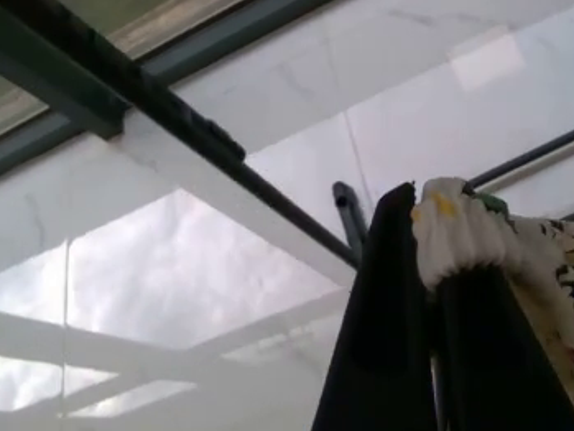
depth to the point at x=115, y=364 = 1168mm.
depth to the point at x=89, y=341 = 1221mm.
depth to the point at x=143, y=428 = 1082mm.
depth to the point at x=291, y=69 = 1244mm.
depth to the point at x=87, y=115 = 1348mm.
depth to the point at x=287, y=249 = 1079mm.
